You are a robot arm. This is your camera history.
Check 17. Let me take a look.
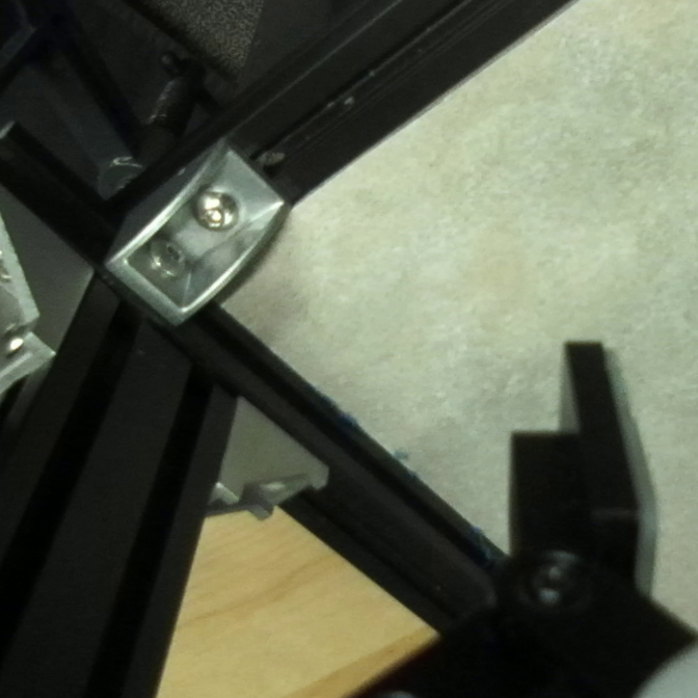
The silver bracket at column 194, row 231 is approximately 0.8 inches in width.
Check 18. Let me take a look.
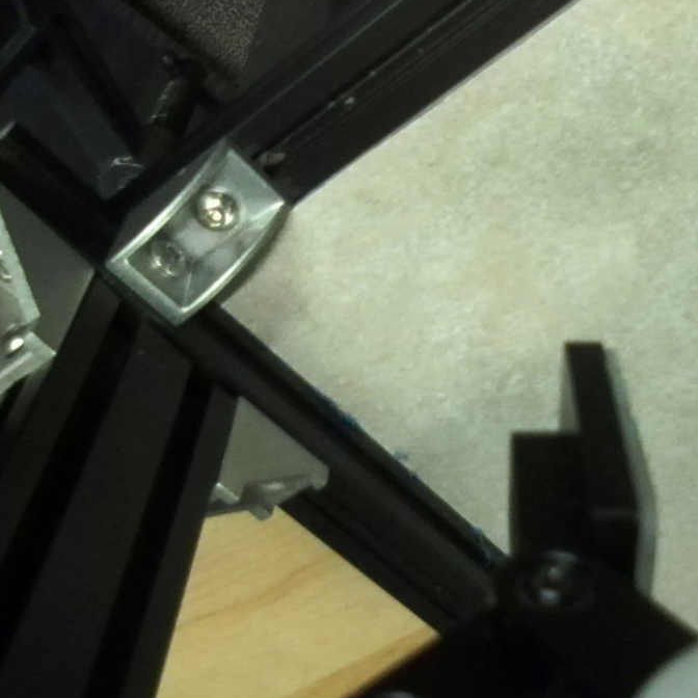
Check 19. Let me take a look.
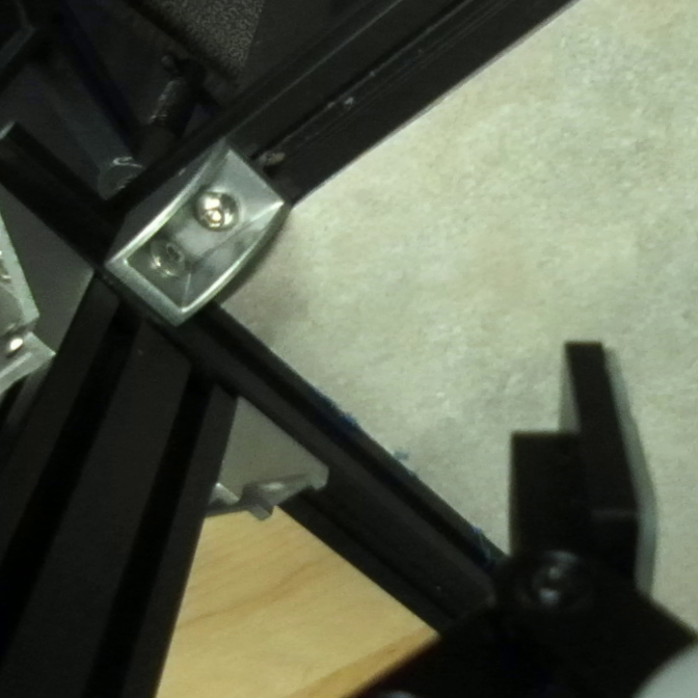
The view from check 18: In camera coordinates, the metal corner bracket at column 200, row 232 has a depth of 8.9 inches.
